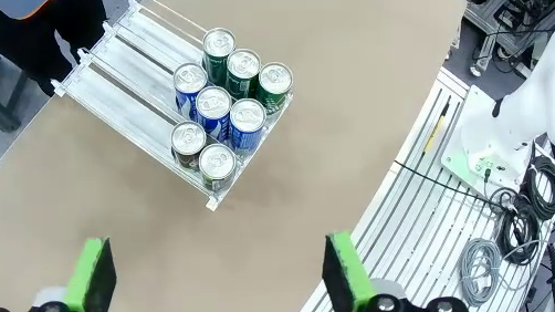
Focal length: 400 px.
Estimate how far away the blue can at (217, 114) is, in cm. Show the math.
Actual span ≈ 4.6 cm
Edges: (197, 114), (229, 114)
Apparent span = 229 - 197 = 32 px
Depth = focal length * actual span / apparent span = 400 * 4.6 / 32 = 57.5 cm
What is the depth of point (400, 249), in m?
0.757
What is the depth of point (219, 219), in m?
0.653
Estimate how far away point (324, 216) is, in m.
0.655
